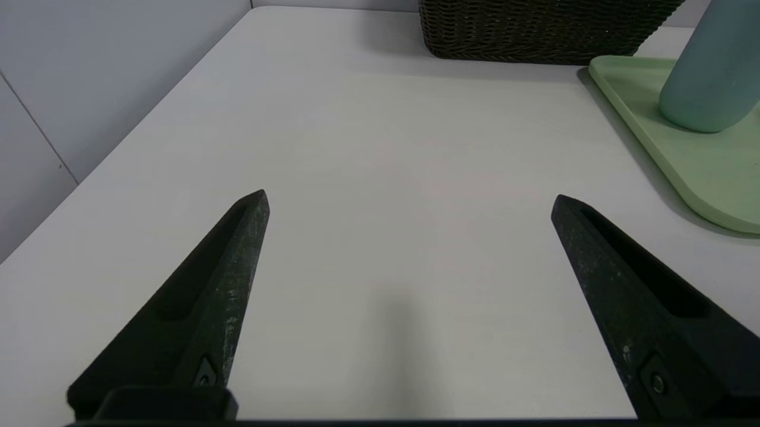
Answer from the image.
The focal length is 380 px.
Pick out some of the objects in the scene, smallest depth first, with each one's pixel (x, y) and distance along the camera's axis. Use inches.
green tray: [717, 175], 11.4 in
blue cup: [714, 83], 12.0 in
dark brown wicker basket: [576, 32], 15.8 in

